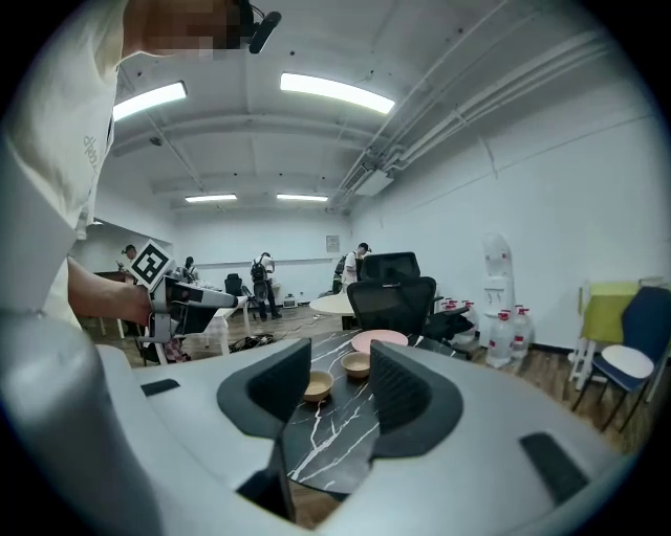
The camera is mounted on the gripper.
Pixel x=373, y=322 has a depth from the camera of 0.95 metres.
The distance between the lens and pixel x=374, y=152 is 2.56 metres.
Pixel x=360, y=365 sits 0.51 metres from the camera.
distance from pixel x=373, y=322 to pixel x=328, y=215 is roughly 4.57 metres
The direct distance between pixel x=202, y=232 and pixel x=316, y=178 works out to 3.63 metres.
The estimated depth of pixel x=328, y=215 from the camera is 5.04 metres.
